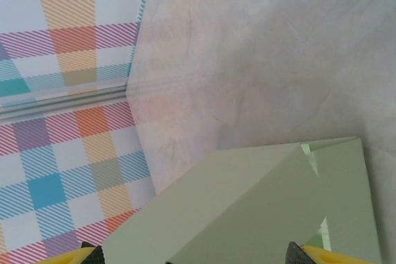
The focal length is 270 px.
how far ahead along the gripper direction is the box at pixel (249,205)
Answer in centimetres.
4.9

The box at pixel (249,205) sideways from the fingers: how far? Answer in centimetres.
2.9 right

